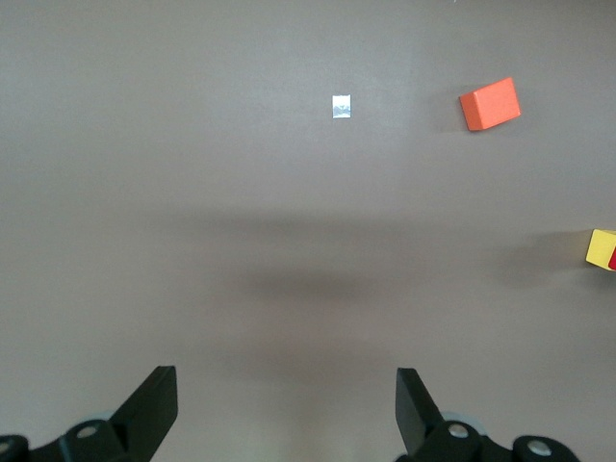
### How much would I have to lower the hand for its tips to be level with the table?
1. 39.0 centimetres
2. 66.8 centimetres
1

